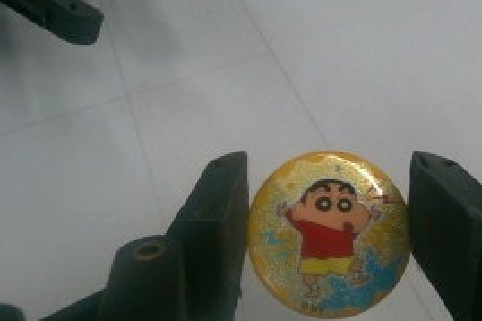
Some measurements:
1. What's the round yellow glitter badge @ 328,232's width?
1.4 in.
2. Give me the range from the camera to the round yellow glitter badge @ 328,232.
3.3 in.
